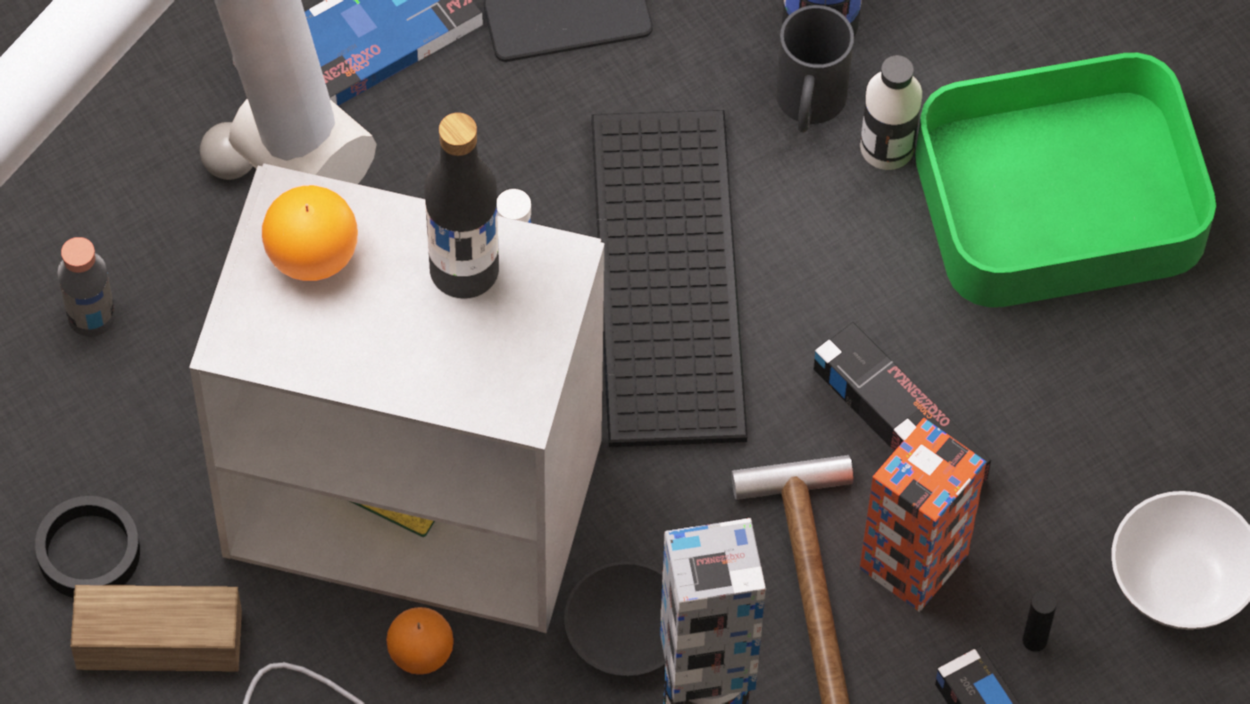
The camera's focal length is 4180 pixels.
### How far off is the mug seen at (x=813, y=65) from whoever took this picture?
3.99 m

### I'd like the distance from the camera to the bowl seen at (x=618, y=618).
3.83 m

### Distance, the bowl seen at (x=618, y=618) to the mug seen at (x=813, y=65)?
0.57 m

### Estimate depth: the spot at (x=662, y=289).
3.98 m

### What's the distance to the spot at (x=355, y=309) from the camera position?
3.56 m

### distance camera the spot at (x=398, y=54)
4.09 m

